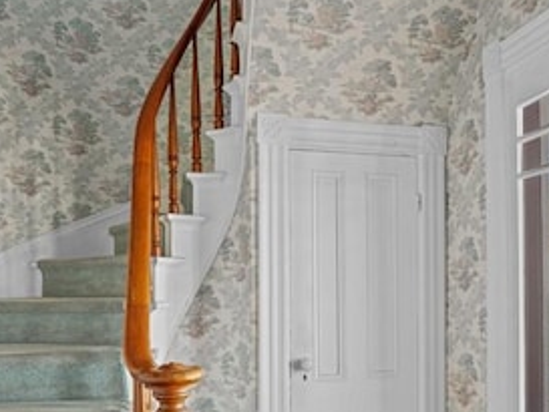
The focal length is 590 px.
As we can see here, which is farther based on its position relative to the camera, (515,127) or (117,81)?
(117,81)

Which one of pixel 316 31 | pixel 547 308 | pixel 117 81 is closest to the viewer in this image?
pixel 547 308

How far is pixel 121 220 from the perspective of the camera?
362 centimetres

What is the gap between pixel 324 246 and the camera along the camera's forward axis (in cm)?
273

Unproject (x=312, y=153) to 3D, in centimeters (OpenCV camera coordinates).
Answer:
(19, -23, 274)

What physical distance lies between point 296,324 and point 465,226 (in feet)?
2.94

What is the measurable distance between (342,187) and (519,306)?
978 mm

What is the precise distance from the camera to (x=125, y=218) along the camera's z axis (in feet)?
11.9

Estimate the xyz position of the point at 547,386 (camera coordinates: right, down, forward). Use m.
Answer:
(1.04, 0.69, 2.05)

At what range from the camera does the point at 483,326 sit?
95.2 inches

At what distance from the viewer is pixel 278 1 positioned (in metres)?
2.42

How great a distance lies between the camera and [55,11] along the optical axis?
134 inches

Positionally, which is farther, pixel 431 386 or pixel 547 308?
pixel 431 386

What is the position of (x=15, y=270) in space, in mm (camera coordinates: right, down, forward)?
(-1249, 340, 3185)

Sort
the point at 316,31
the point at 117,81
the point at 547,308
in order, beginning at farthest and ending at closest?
the point at 117,81 → the point at 316,31 → the point at 547,308

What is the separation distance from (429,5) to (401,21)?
13 cm

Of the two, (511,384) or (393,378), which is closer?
(511,384)

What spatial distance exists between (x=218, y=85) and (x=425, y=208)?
3.63ft

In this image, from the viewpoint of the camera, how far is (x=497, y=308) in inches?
90.4

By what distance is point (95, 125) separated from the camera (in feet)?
11.8

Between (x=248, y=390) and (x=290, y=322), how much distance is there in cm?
38

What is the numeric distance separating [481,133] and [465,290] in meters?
0.71

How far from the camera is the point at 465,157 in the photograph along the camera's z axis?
8.70 ft
